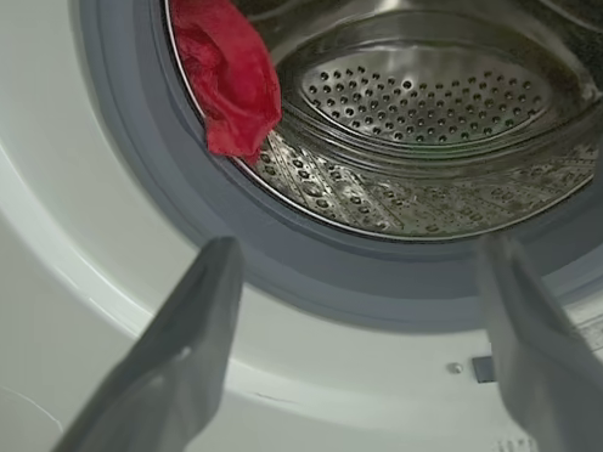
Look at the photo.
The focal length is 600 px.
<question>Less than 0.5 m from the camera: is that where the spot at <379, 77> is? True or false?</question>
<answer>false</answer>
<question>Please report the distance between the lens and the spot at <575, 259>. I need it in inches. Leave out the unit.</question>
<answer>13.2</answer>
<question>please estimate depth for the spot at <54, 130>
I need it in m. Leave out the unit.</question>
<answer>0.362</answer>
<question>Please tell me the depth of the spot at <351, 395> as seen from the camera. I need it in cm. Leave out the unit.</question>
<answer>42.9</answer>
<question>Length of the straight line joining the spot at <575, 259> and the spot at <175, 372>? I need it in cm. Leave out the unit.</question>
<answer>30.6</answer>
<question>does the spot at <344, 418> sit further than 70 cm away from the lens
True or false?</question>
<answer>false</answer>
